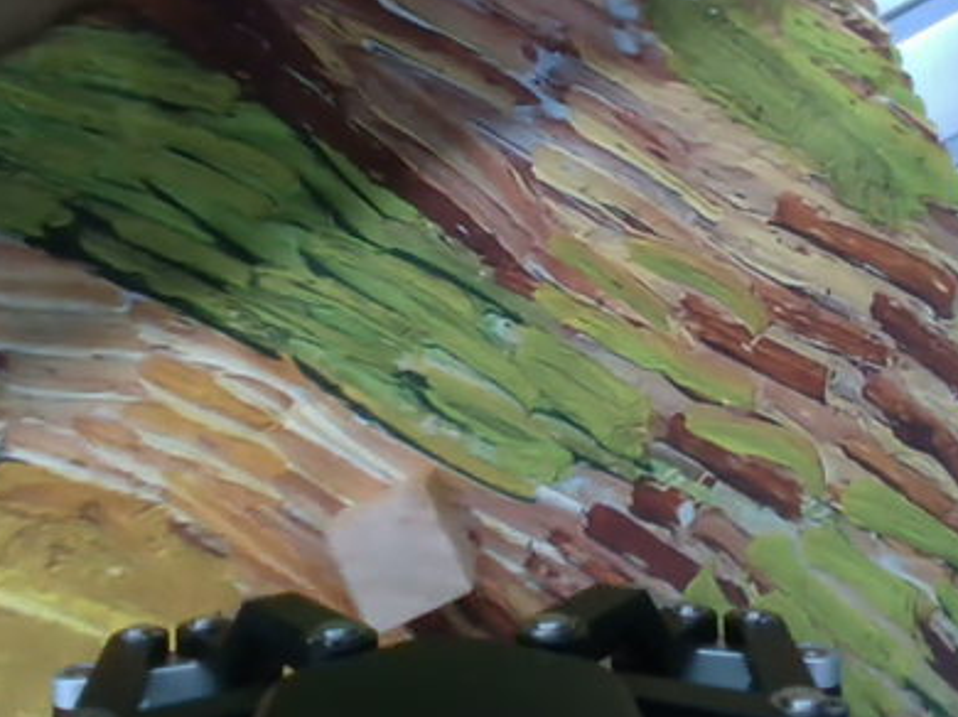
the cube grasp width ... 33 millimeters
measured depth of the cube ... 294 millimeters
